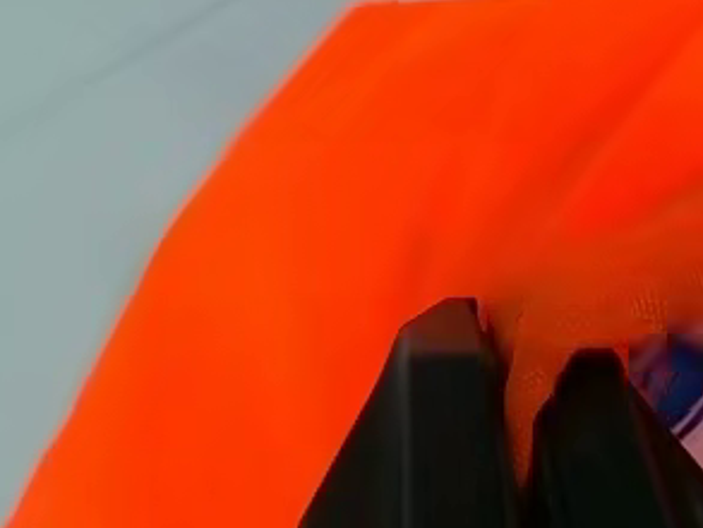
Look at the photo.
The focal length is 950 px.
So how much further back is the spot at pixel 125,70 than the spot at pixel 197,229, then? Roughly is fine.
Roughly 8 cm farther from the camera.
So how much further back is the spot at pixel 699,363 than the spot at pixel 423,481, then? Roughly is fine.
Roughly 2 cm farther from the camera.
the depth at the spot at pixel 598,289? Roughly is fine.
Roughly 8 cm from the viewpoint.
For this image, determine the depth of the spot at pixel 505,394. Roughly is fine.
Around 7 cm.
